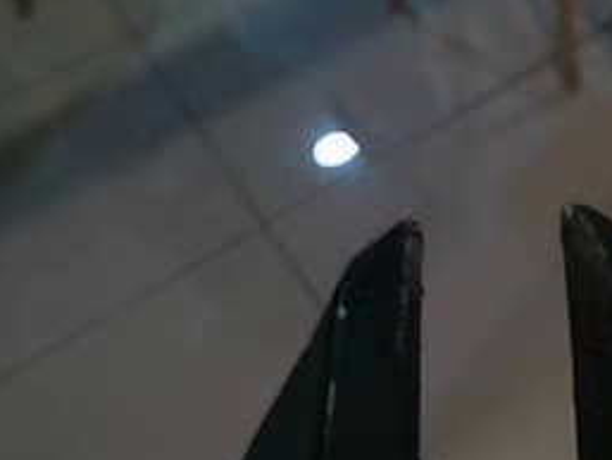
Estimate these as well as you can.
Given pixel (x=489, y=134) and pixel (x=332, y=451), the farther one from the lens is pixel (x=489, y=134).
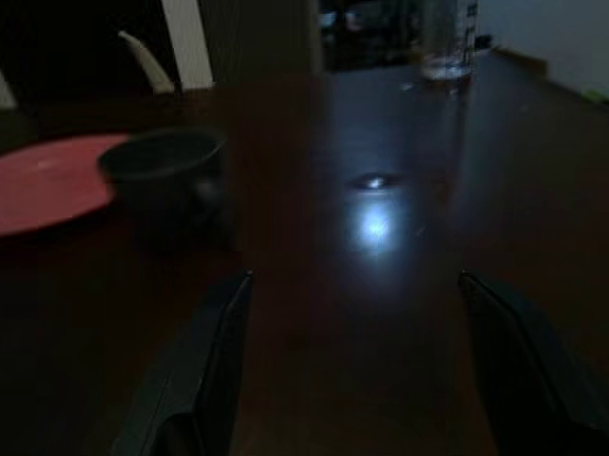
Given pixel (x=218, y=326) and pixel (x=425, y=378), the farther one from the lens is pixel (x=425, y=378).
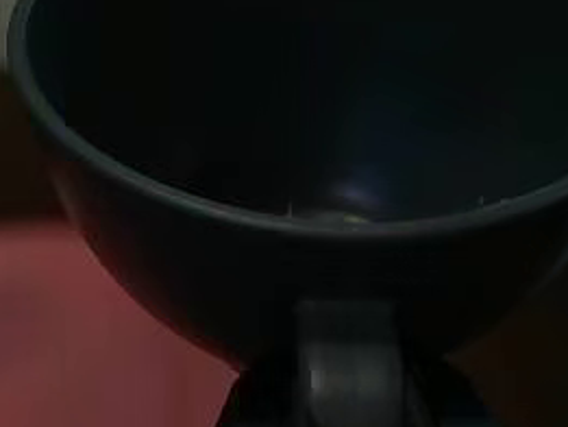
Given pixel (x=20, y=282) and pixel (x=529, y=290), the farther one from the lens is pixel (x=20, y=282).
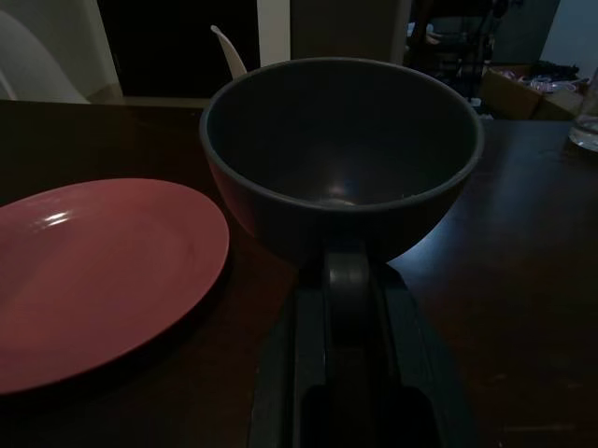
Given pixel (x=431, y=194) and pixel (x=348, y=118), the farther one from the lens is pixel (x=348, y=118).
